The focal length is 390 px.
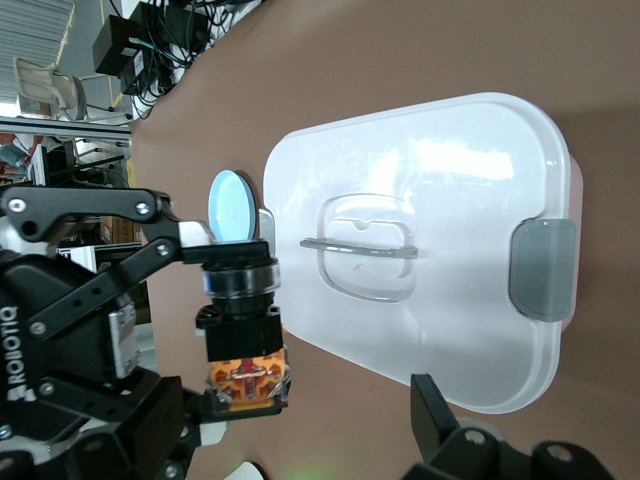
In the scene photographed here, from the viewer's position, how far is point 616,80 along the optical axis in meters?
0.327

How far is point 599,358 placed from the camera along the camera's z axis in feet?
1.161

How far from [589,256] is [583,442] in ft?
0.596

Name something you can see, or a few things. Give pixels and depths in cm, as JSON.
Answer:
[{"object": "orange switch", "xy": [242, 325], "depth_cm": 17.2}]

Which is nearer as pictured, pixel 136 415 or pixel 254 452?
pixel 136 415

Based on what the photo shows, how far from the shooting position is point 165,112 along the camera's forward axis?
1071 mm

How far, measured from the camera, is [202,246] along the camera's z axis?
0.577ft

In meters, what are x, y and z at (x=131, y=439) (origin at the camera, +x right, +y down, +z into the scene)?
(-0.056, 0.058, 0.112)

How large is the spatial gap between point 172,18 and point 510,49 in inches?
33.39

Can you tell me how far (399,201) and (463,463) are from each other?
0.247 meters

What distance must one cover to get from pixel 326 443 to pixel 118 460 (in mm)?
643

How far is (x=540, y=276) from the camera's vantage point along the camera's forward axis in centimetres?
23.7

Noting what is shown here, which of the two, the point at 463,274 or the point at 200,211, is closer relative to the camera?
the point at 463,274

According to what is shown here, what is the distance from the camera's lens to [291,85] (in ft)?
2.130

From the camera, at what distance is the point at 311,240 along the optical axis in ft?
1.328

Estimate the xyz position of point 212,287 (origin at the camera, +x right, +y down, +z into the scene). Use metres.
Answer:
(-0.049, 0.021, 0.174)

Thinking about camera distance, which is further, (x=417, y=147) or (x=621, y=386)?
(x=621, y=386)

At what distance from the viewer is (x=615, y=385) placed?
1.140 feet
